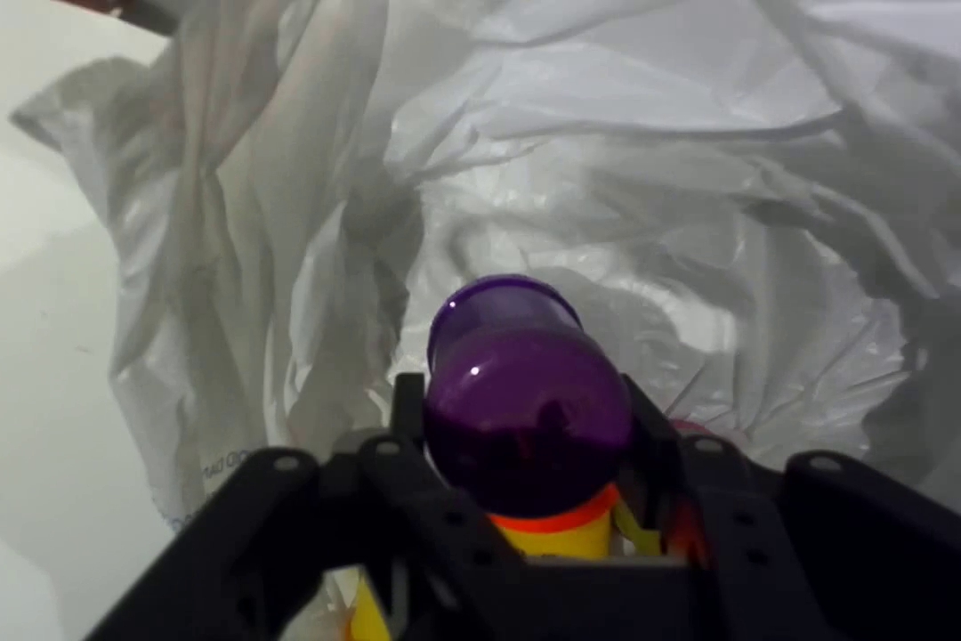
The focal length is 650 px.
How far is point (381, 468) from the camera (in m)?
0.119
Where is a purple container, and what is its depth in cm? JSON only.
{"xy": [528, 421], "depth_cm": 13.8}
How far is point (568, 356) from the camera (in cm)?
13.7
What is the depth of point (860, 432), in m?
0.232
